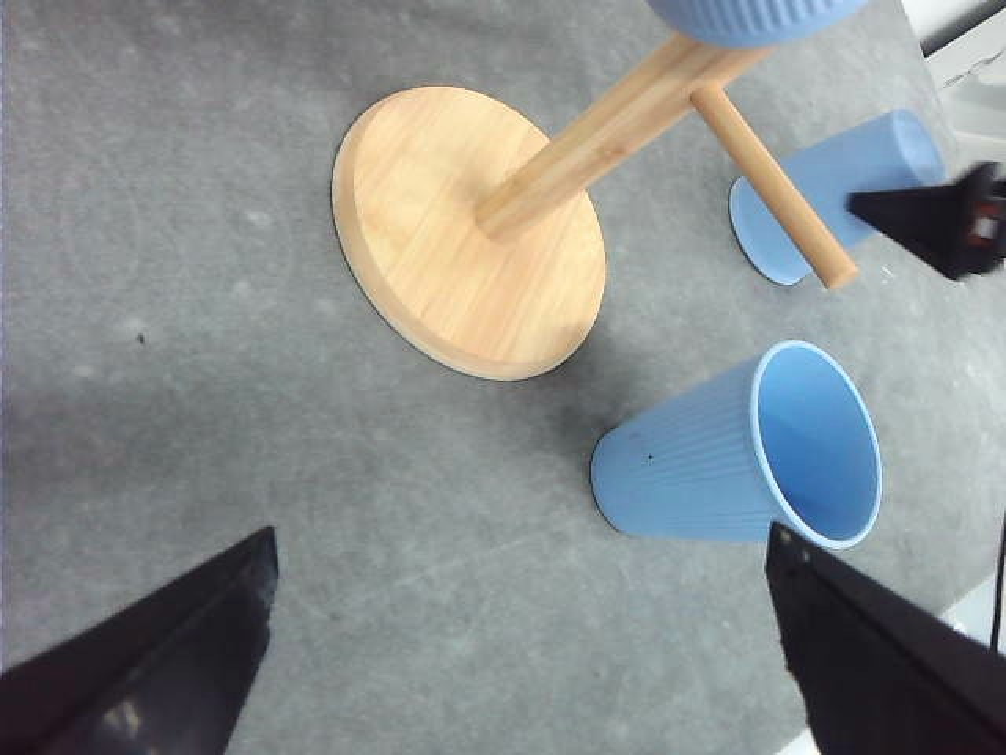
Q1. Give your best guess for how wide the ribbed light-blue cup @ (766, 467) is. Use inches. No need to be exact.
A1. 3 in

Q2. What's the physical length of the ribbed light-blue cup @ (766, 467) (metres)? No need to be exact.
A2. 0.12 m, roughly.

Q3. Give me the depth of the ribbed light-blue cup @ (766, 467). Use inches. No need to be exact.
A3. Roughly 10 in from the viewpoint.

